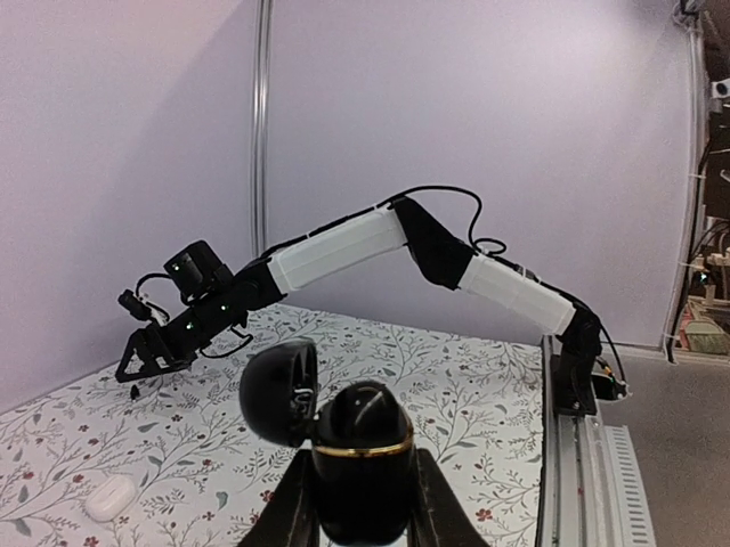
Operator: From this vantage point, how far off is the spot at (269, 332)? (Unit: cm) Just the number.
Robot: 80
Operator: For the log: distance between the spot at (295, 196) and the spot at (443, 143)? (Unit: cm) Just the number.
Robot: 39
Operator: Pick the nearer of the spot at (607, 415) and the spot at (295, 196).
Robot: spot at (607, 415)
